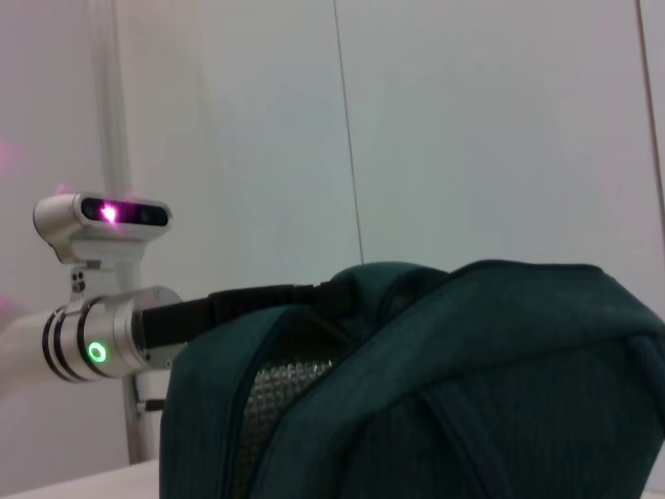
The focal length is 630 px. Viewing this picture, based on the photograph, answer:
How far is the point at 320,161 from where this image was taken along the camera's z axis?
81.8cm

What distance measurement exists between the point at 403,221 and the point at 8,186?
0.772 metres

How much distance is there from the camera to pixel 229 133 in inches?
38.02

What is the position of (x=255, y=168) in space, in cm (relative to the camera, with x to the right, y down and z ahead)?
(-11.3, -11.8, 92.6)

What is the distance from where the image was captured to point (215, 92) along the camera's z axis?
0.983 meters

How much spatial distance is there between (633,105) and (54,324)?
0.471 metres

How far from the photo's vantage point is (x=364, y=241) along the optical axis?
773mm

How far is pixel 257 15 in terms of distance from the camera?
0.888 metres

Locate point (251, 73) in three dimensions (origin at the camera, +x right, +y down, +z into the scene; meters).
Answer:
(-0.115, -0.250, 0.909)

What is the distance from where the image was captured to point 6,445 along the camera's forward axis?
3.653 feet

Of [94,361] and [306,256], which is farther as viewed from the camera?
[306,256]

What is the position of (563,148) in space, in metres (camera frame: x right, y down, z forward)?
(0.209, -0.091, 0.574)

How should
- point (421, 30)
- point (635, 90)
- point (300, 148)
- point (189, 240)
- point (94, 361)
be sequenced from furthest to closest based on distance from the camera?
point (189, 240)
point (300, 148)
point (421, 30)
point (635, 90)
point (94, 361)

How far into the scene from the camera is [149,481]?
68.7cm

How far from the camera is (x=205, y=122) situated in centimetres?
101.1

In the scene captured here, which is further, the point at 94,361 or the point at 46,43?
the point at 46,43

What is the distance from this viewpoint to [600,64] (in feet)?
1.778

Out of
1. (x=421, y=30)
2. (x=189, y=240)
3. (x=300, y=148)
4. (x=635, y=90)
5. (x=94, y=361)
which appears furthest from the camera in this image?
(x=189, y=240)

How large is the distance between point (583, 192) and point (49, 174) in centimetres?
95.5

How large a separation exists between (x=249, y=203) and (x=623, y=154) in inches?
21.62

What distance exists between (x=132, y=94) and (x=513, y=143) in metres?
0.816

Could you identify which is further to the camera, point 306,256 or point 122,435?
point 122,435

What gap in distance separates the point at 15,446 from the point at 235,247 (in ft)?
1.794
